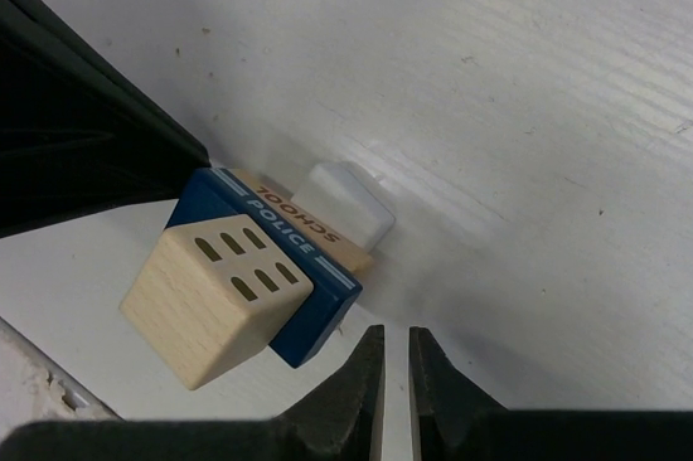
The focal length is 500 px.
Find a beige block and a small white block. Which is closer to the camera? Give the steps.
Beige block: at (216, 290), depth: about 10.7 cm
Small white block: at (334, 195), depth: about 16.0 cm
Compare the depths: 10.7 < 16.0
Answer: beige block
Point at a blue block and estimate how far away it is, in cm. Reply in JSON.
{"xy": [213, 195], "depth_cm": 13.5}
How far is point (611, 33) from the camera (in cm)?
13.5
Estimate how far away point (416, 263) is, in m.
0.169
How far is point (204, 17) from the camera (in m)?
0.178
